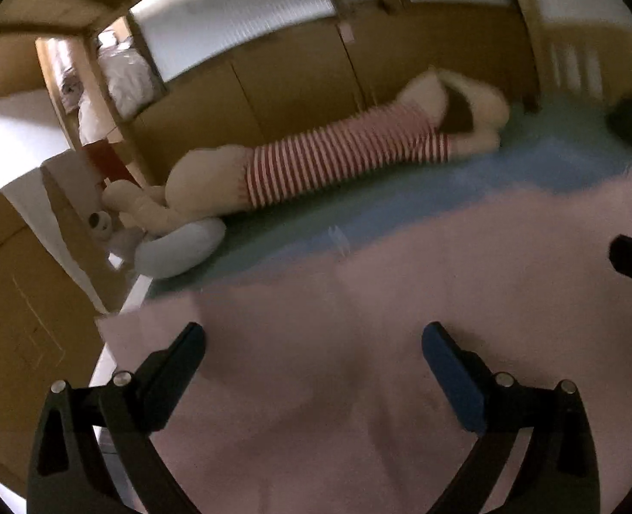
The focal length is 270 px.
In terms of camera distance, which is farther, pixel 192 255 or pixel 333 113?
pixel 333 113

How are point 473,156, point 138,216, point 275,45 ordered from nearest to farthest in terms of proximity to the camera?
1. point 473,156
2. point 138,216
3. point 275,45

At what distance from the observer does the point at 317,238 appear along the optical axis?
520 millimetres

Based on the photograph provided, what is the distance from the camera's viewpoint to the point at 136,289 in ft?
1.97

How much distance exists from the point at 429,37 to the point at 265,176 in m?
0.84

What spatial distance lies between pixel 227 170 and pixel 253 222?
157mm

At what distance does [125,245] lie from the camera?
575mm

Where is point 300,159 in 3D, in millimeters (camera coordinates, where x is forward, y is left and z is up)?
(608, 36, 235)

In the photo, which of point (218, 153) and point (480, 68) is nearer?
point (218, 153)

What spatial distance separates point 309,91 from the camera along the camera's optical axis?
0.77 m

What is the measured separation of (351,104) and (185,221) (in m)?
0.67

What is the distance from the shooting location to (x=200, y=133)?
788 mm

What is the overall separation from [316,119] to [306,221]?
459mm

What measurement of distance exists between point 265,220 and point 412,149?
421 millimetres

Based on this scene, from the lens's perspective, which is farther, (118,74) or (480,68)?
(480,68)

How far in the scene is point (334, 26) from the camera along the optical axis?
2.132 ft

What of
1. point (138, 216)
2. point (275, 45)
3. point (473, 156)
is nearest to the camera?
point (473, 156)

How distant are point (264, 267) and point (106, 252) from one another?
443 mm

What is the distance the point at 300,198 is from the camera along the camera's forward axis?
2.291 feet

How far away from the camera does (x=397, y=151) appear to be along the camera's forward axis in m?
0.61

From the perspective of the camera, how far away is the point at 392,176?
61.3 centimetres

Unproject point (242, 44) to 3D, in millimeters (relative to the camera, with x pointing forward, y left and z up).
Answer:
(691, 261, 752)

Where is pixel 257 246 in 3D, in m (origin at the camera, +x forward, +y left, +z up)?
(0.580, 0.130, 0.022)
